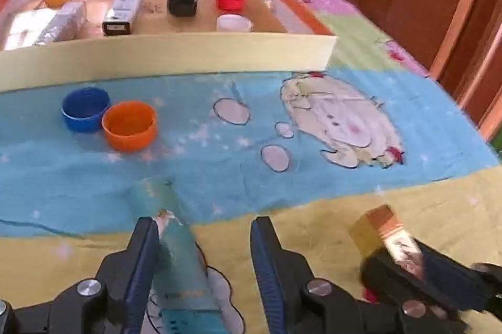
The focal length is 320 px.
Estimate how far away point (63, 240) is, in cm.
12.9
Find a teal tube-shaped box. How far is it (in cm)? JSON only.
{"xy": [181, 265], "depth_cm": 11.9}
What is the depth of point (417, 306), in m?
0.063
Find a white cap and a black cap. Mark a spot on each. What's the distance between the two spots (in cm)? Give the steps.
White cap: at (234, 23), depth ≈ 26.6 cm
Black cap: at (182, 4), depth ≈ 28.3 cm
Offset across the image ≈ 5.3 cm
Depth offset = 28.3 − 26.6 = 1.7 cm
Total distance = √(offset across the image² + depth offset²) = √(5.3² + 1.7²) = 5.6 cm
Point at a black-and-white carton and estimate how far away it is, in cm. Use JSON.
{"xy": [122, 12], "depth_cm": 26.0}
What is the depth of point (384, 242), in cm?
12.5
